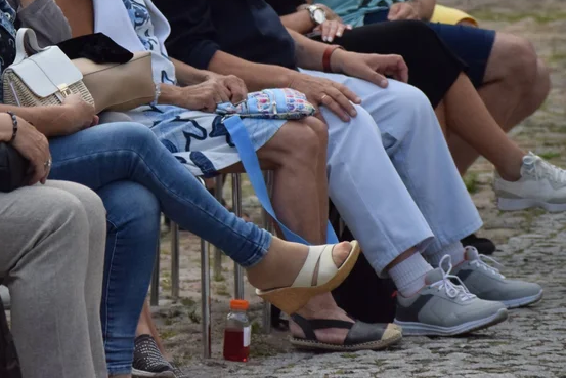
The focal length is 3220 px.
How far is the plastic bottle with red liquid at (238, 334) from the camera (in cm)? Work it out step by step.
Edges: (239, 298), (235, 361)
True size: about 20.3 cm
Apparent size = sqrt((239 - 235)^2 + (361 - 298)^2) = 63 px
Depth = focal length * true size / apparent size = 3220 * 20.3 / 63 = 1037.6 cm
